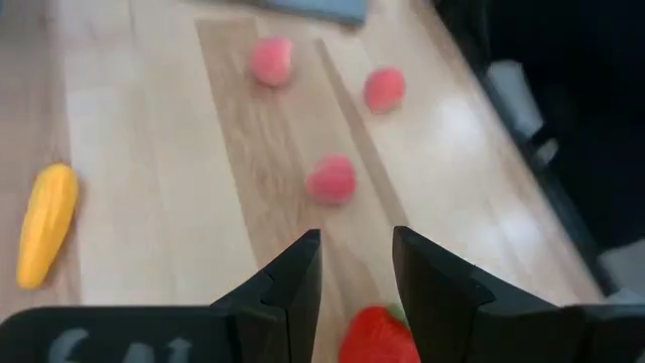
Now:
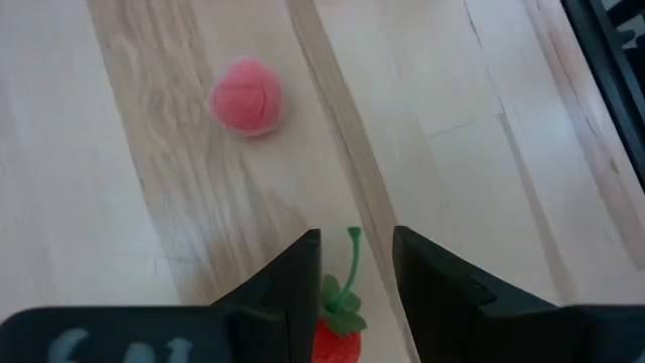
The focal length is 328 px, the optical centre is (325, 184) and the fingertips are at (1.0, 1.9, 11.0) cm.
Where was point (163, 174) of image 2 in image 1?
[265, 228]
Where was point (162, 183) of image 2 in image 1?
[264, 234]
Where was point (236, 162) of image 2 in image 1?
[318, 222]
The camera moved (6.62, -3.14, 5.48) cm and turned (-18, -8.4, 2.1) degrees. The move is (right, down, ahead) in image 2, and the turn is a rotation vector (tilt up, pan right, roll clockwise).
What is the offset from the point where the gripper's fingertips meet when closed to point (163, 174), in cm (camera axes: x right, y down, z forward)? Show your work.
Same point in image 1: (265, 228)
Lens distortion: small
With the camera's turn undone = (265, 228) rotated by (18, 8.4, -2.1) degrees = (314, 125)
Disparity in x = 314 − 163 = 151 px
Pixels from centre = 314 − 325 = -11 px
Depth = (focal length × move right − pixels from centre × move ahead) / disparity = (328 × 6.62 − (-11) × 5.48) / 151 = (2171.36 − (-60.28)) / 151 = 2231.64 / 151 = 14.8 cm
Right of the camera = (x − centre x) × depth / focal length = (163 − 325) × 14.8 / 328 = -7.3 cm
Down from the camera = (y − centre y) × depth / focal length = (174 − 184) × 14.8 / 328 = -0.5 cm
Offset = (right, down, depth) − fingertips = (-7.3, -0.5, 14.8) − (1.0, 1.9, 11.0) = (-8.3, -2.4, 3.8) cm
If I closed now, would that point be between the fingertips? no
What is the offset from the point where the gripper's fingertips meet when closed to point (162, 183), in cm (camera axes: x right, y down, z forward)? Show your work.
Same point in image 1: (264, 234)
Lens distortion: small
With the camera's turn undone = (264, 234) rotated by (18, 8.4, -2.1) degrees = (313, 131)
Disparity in x = 313 − 162 = 151 px
Pixels from centre = 313 − 325 = -12 px
Depth = (focal length × move right − pixels from centre × move ahead) / disparity = (328 × 6.62 − (-12) × 5.48) / 151 = (2171.36 − (-65.76)) / 151 = 2237.12 / 151 = 14.8 cm
Right of the camera = (x − centre x) × depth / focal length = (162 − 325) × 14.8 / 328 = -7.4 cm
Down from the camera = (y − centre y) × depth / focal length = (183 − 184) × 14.8 / 328 = 0.0 cm
Offset = (right, down, depth) − fingertips = (-7.4, 0.0, 14.8) − (1.0, 1.9, 11.0) = (-8.4, -1.9, 3.8) cm
If I closed now, would that point be between the fingertips? no
